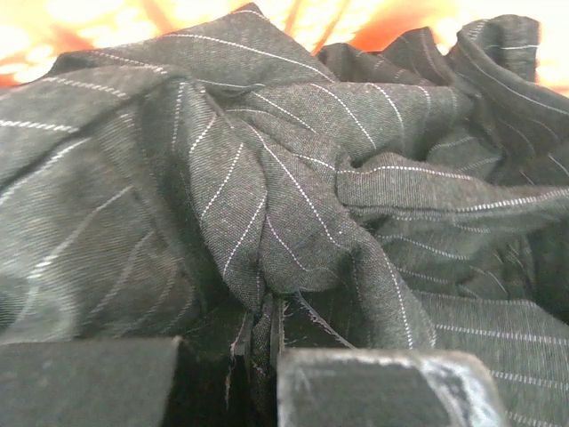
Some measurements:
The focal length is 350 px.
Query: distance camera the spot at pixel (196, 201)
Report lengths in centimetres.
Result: 9.5 cm
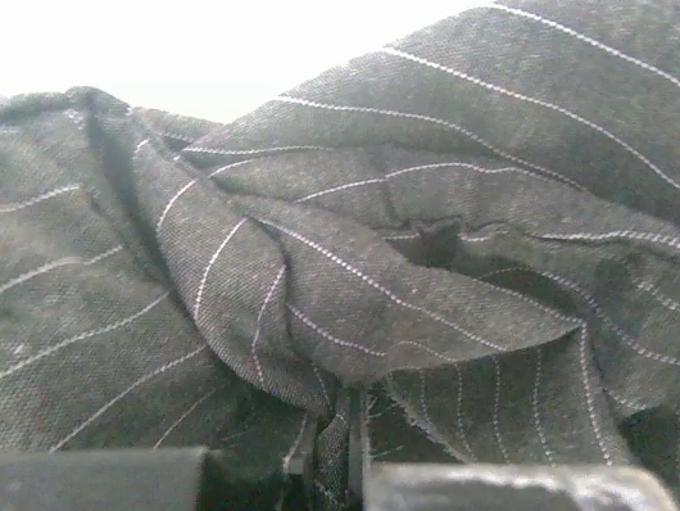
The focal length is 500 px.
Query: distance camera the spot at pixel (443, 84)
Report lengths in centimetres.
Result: 10.2 cm
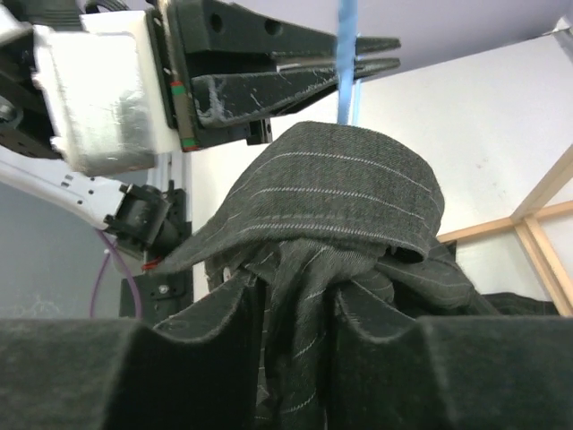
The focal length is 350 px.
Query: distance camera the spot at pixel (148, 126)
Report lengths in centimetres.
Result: 11.3 cm
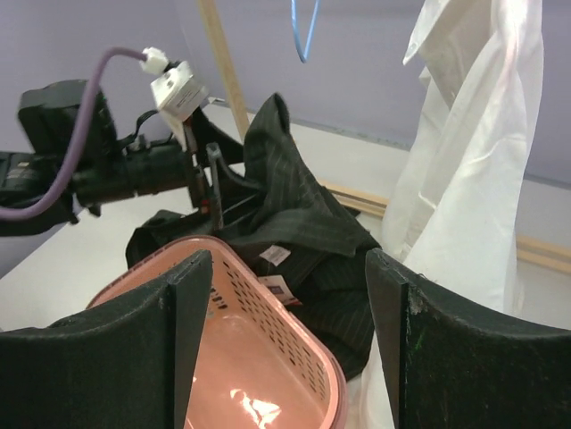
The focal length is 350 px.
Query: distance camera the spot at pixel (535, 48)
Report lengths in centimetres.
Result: 19.4 cm
